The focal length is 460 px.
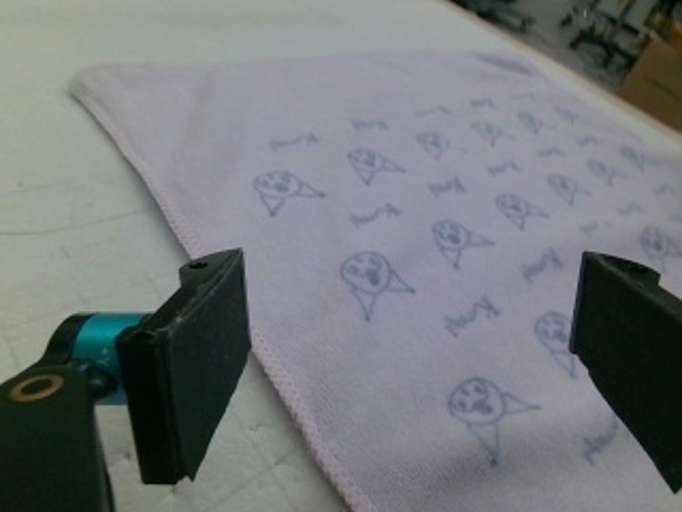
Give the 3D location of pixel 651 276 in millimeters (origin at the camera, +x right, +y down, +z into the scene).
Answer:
(59, 4, 85)

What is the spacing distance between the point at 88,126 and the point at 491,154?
0.698 ft

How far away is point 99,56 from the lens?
24.6 cm

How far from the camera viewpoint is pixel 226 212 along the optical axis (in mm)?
184

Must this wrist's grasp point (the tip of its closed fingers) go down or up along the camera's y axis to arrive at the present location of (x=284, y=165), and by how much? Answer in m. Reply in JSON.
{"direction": "up", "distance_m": 0.049}

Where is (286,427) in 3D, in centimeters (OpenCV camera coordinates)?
(-1.5, 4.7, 12.8)

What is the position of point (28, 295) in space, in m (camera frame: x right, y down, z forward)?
(-0.091, 0.012, 0.139)

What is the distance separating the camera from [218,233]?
17.5cm

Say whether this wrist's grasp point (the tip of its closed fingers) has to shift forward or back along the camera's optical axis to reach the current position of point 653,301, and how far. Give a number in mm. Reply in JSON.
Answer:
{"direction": "back", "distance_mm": 38}

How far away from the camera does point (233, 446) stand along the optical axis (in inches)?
4.78

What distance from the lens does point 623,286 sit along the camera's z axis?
0.083 metres

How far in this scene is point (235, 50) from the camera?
292 mm

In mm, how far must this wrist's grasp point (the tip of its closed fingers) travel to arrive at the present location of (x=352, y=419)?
47

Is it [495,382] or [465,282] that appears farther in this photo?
[465,282]

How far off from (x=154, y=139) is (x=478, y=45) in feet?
1.126

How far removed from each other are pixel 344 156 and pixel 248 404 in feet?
0.462

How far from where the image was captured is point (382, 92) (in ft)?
0.987

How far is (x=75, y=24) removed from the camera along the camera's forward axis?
0.265m

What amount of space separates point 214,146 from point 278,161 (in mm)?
29

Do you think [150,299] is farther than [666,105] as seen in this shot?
No

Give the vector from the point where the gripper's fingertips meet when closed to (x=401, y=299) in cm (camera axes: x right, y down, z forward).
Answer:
(0.7, 0.9, 6.0)

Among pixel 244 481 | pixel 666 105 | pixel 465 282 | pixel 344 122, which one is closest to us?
pixel 244 481

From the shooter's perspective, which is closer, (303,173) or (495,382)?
(495,382)

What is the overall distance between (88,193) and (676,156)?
0.412 meters

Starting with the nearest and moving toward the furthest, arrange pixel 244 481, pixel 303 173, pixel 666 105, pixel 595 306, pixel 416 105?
pixel 595 306
pixel 244 481
pixel 303 173
pixel 416 105
pixel 666 105

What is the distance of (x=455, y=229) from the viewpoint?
213 millimetres

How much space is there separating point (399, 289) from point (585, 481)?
0.087 metres
